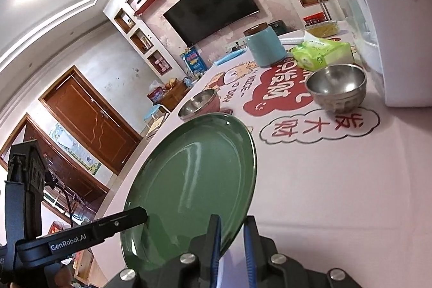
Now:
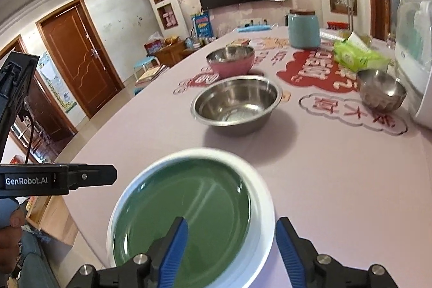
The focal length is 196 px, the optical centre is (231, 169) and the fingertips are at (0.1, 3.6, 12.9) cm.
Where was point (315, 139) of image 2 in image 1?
[271, 174]
